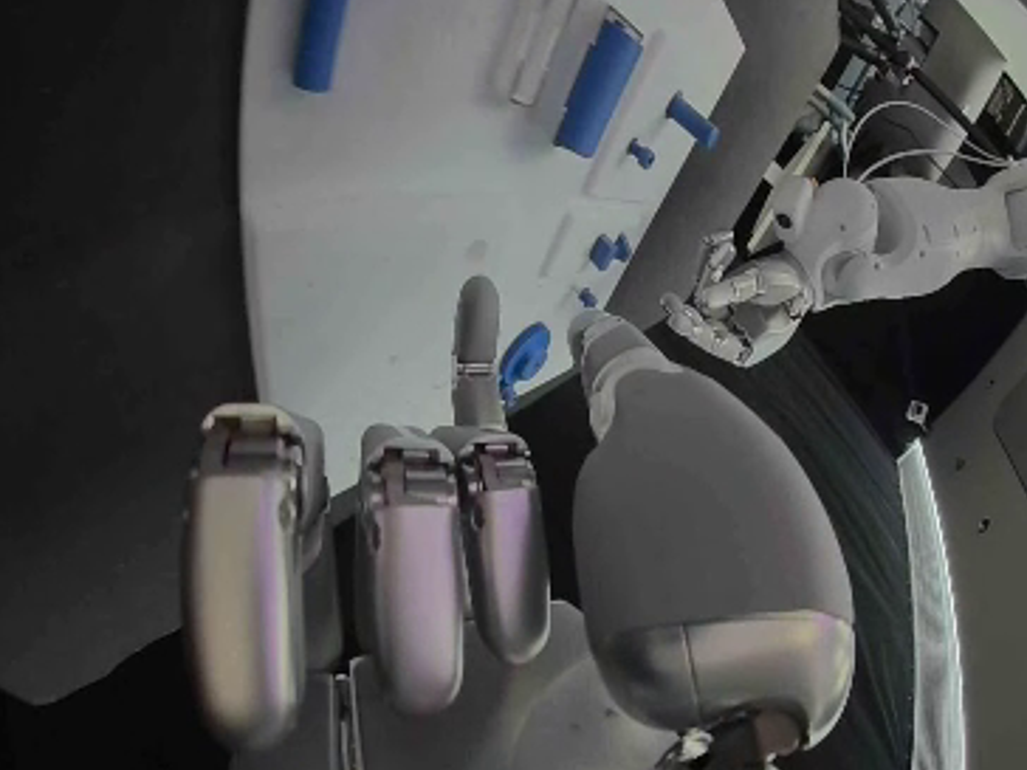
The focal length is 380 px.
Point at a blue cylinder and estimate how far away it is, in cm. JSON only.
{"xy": [599, 83], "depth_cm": 16.8}
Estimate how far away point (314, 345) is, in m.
0.18
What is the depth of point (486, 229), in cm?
22.7
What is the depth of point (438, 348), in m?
0.27
